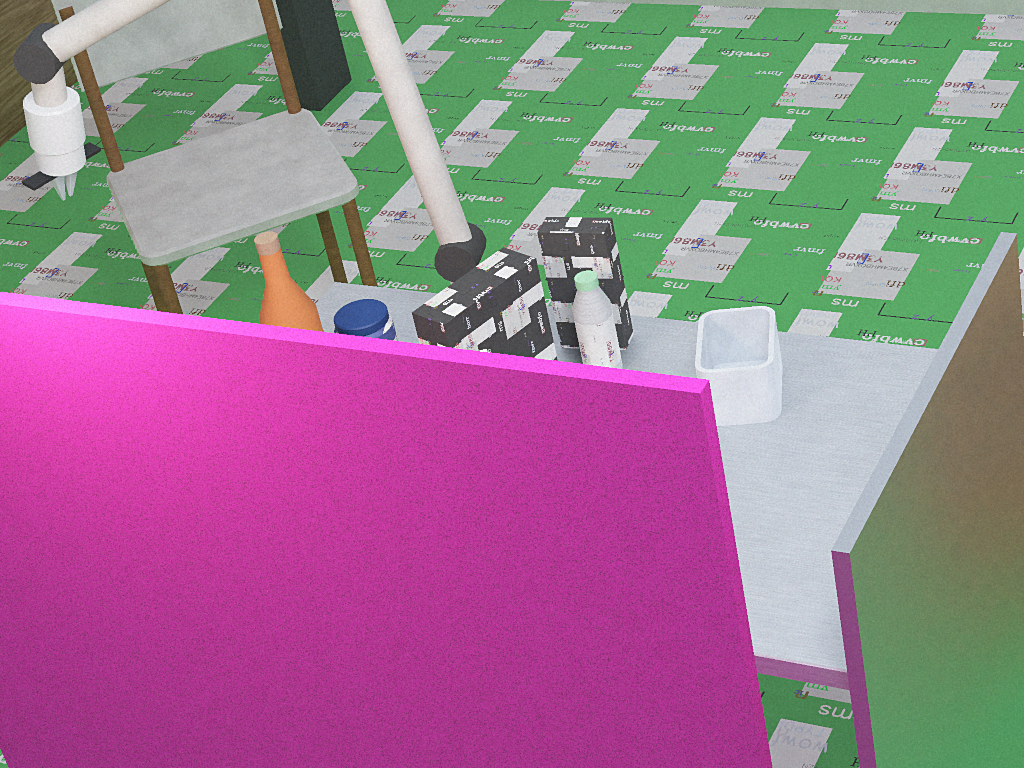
Input: How far is the bottle located at x=595, y=323 away from the bin located at x=741, y=348? Report lengths in cm.
Output: 19
Input: Give me the depth of the bin located at x=741, y=348. Report lengths in cm.
Output: 285
Input: Estimate the distance between the camera and point x=823, y=487. Report lengths in cm.
Output: 262
Input: Quick one: point x=935, y=44 nearer the lens than the box located at x=576, y=256? Write 1 for yes and 0 for no.
Output: 0
Input: I'd like the distance from the camera to point x=950, y=238. Report lengths in cm.
Output: 451
Input: Which has the lower depth value, point x=920, y=327 or point x=147, y=8?
Output: point x=147, y=8
Input: Is the bottle located at x=595, y=323 in excess of 190 centimeters from the lens? Write 1 for yes and 0 for no.
Output: 1
Input: whats closer to the camera point x=609, y=342 or point x=79, y=424
Output: point x=79, y=424
